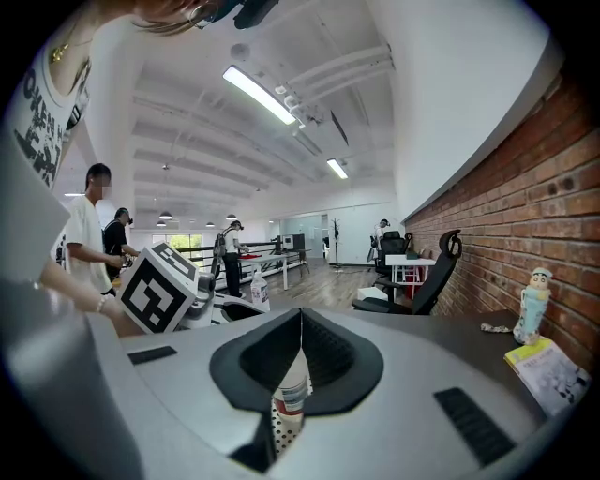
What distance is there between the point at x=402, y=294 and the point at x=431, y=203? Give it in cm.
about 167.3 centimetres
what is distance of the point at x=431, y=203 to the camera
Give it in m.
about 1.331 metres
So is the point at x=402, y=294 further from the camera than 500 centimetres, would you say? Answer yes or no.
no
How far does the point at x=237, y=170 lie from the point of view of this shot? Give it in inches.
about 176.4 inches
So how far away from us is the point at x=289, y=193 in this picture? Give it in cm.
about 597.1 centimetres
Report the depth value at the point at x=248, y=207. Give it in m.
about 6.904 metres
